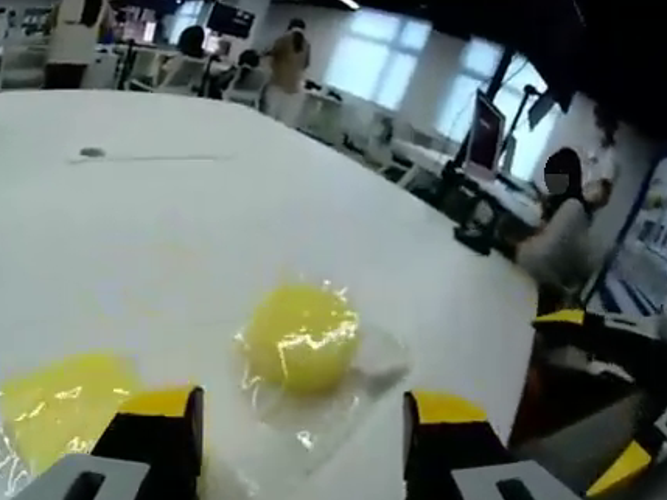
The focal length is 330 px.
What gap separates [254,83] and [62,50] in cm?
184.3

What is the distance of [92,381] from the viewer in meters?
0.11

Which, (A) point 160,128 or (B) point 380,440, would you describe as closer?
(B) point 380,440

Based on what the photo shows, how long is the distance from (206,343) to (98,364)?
3.72 inches

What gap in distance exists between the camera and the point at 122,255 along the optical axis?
244 millimetres

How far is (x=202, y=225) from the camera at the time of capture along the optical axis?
336mm

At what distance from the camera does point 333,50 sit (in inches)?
190.24

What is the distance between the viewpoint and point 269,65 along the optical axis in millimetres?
3146

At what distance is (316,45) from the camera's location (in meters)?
4.96

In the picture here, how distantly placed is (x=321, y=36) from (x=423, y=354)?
5.98 meters

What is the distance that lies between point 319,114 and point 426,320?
15.765 feet

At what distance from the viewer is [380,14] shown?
169.68 inches

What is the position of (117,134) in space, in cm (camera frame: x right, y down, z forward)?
(-37.9, -20.4, 46.5)

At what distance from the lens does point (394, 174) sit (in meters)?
2.40

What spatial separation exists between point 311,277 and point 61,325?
238 millimetres

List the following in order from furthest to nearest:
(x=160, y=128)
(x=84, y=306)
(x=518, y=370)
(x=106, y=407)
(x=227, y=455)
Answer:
(x=160, y=128), (x=518, y=370), (x=84, y=306), (x=227, y=455), (x=106, y=407)

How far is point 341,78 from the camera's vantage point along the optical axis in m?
4.86

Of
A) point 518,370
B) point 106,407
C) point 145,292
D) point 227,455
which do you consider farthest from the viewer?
point 518,370

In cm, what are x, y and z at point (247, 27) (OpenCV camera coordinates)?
(-91.2, -250.7, 299.7)

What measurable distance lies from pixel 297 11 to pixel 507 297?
645.5 cm

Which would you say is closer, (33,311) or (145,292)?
(33,311)

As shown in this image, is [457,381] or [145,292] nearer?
[145,292]

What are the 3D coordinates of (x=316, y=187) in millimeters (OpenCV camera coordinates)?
(-30, -113, 590)
